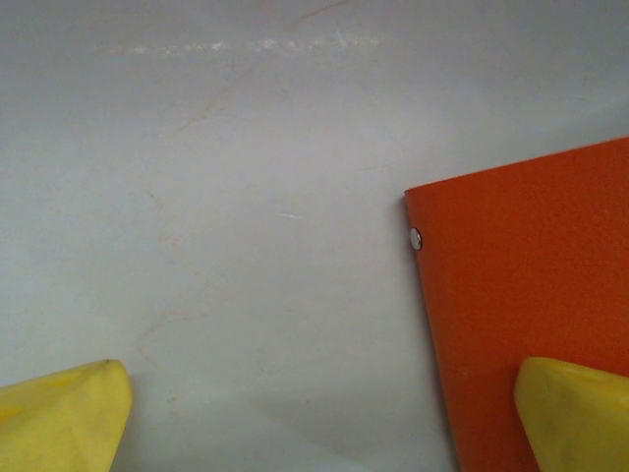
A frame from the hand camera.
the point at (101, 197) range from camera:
10.2 centimeters
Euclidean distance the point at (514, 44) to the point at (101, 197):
13.2 centimeters
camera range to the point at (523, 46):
12.2 centimeters
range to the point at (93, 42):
10.2 centimeters
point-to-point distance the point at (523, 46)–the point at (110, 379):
15.1 centimeters
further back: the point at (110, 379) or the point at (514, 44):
The point at (514, 44)
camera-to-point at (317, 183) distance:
11.1 centimeters
